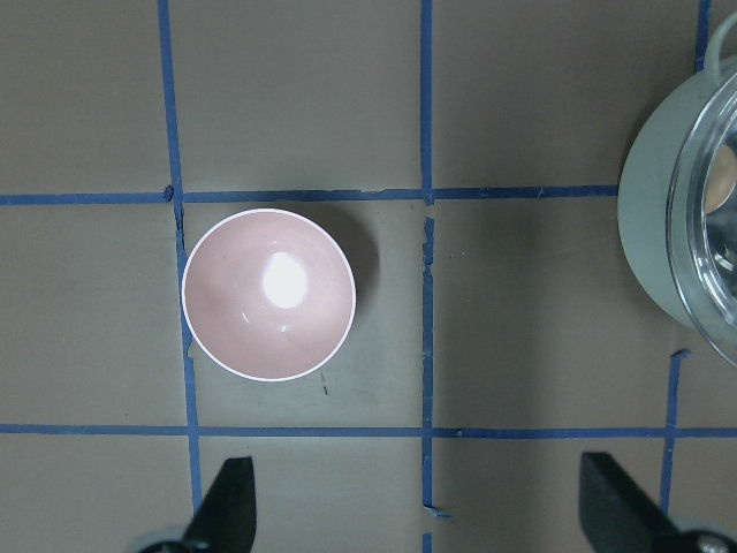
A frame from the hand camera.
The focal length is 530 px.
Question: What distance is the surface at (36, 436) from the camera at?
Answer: 0.559 metres

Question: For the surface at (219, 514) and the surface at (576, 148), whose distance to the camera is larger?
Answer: The surface at (576, 148)

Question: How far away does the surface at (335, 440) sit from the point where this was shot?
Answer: 0.545 metres

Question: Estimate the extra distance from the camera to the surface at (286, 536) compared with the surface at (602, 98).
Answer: 0.083 metres

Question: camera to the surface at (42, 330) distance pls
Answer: 0.540 metres

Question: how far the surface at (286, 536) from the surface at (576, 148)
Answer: 0.486 metres

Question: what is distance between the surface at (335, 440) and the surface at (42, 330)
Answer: 0.318 metres

